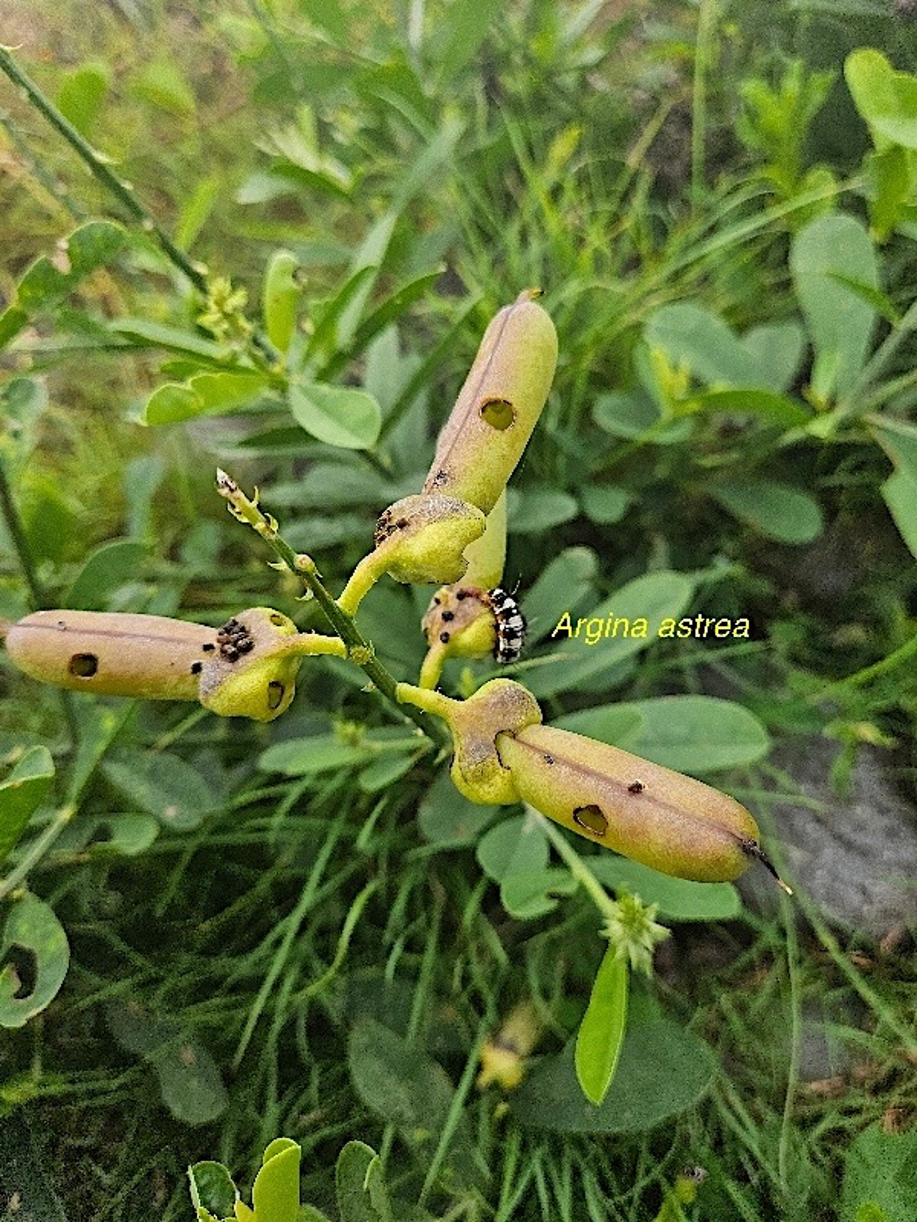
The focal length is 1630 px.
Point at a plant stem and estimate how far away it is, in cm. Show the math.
Position in the image: (327, 605)
Opposite edges: (217, 471), (443, 746)
Size in pixels = sqrt((443 - 217)^2 + (746 - 471)^2) = 356 px
Actual size: about 4.6 cm
Distance = focal length * actual size / size in pixels = 1630 * 4.6 / 356 = 21.1 cm
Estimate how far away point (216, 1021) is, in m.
0.297
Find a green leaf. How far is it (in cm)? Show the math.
Position in the image: (677, 732)
Opposite edges: (555, 721), (769, 741)
Size in pixels = sqrt((769 - 555)^2 + (741 - 721)^2) = 215 px
Actual size: about 3.8 cm
Distance = focal length * actual size / size in pixels = 1630 * 3.8 / 215 = 28.8 cm
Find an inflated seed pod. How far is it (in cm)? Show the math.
Position in the image: (631, 805)
Opposite edges: (497, 744), (766, 863)
Size in pixels = sqrt((766 - 497)^2 + (863 - 744)^2) = 294 px
Actual size: about 3.8 cm
Distance = focal length * actual size / size in pixels = 1630 * 3.8 / 294 = 21.1 cm
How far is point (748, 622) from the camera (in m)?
0.350
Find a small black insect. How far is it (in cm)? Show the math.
Position in the image: (506, 625)
Opposite edges: (497, 585), (512, 660)
Size in pixels = sqrt((512 - 497)^2 + (660 - 585)^2) = 76 px
Actual size: about 1.1 cm
Distance = focal length * actual size / size in pixels = 1630 * 1.1 / 76 = 23.6 cm
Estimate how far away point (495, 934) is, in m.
0.311
